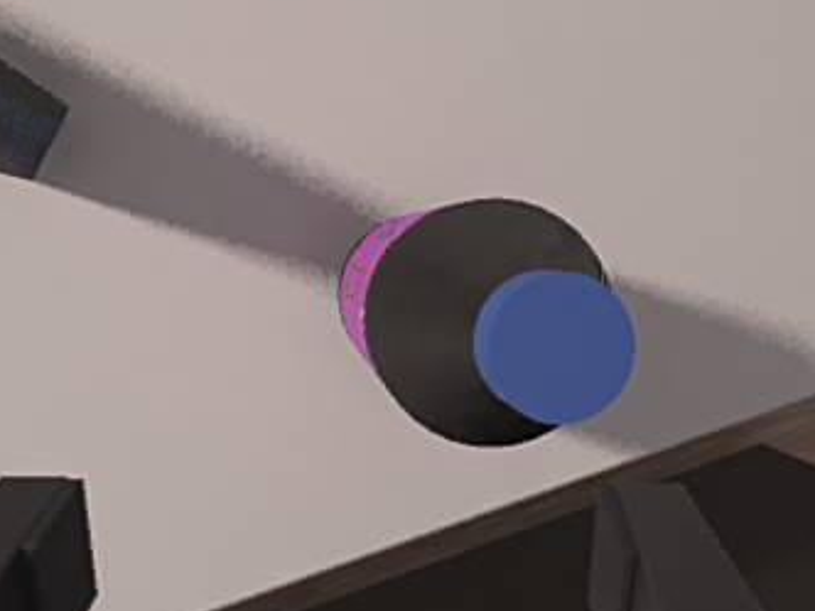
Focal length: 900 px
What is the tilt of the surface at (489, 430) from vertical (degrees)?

28

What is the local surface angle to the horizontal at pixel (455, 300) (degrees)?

62

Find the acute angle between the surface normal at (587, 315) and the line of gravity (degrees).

0

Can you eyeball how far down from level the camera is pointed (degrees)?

81

